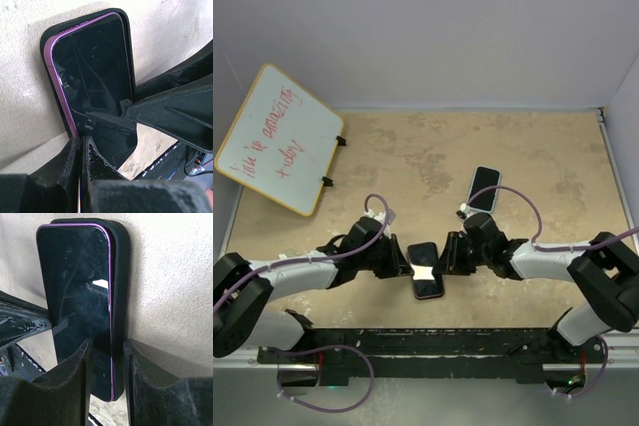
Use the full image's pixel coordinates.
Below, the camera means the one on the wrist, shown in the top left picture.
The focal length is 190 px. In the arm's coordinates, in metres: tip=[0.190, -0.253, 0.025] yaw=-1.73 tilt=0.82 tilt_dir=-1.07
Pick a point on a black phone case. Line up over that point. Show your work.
Black phone case: pixel (42, 42)
Going straight down, the gripper lands at: (68, 131)
Error right in the picture ≈ -0.021 m
Error up in the picture ≈ 0.072 m
Picture right, in the arm's axes = (cos(yaw), sin(yaw)) = (cos(-1.73), sin(-1.73)) = (-0.159, -0.987)
Picture up, in the arm's axes = (-sin(yaw), cos(yaw)) = (0.987, -0.159)
Move = error right × picture right + error up × picture up = -0.021 × (-0.159, -0.987) + 0.072 × (0.987, -0.159) = (0.074, 0.009) m
Target = tip + move = (0.190, -0.253) + (0.074, 0.009) = (0.264, -0.244) m
Distance to move = √(0.074² + 0.009²) = 0.075 m
Lined up before the move (within 0.02 m)? 0.075 ≥ 0.02, so no
